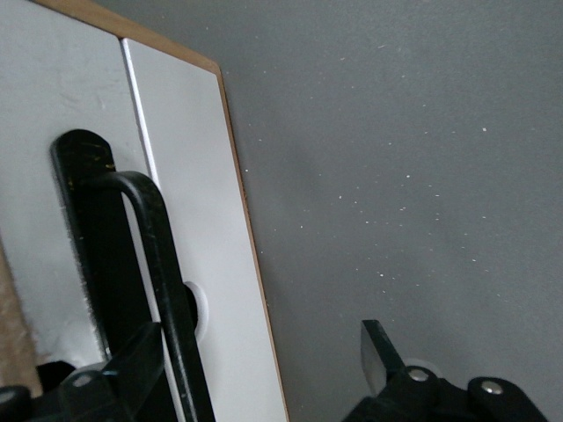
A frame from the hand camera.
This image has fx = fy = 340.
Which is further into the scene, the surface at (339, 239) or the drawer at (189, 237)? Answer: the surface at (339, 239)
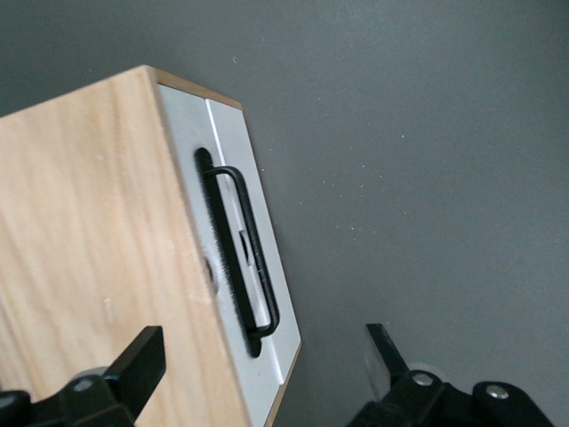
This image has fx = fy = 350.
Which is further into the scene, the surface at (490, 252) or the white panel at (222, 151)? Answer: the surface at (490, 252)
